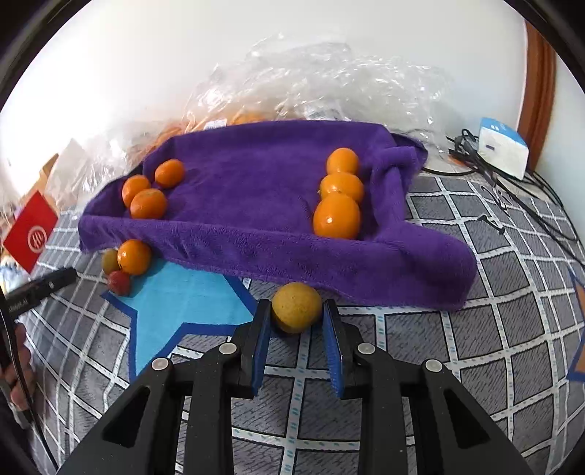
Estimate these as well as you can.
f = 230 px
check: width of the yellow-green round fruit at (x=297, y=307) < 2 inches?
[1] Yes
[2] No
1
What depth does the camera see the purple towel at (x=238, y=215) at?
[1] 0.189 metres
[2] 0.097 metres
1
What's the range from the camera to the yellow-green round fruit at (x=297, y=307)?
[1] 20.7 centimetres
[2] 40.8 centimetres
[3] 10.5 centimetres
3
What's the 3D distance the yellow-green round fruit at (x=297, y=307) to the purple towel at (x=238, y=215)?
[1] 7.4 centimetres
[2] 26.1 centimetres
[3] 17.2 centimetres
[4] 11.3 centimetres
4
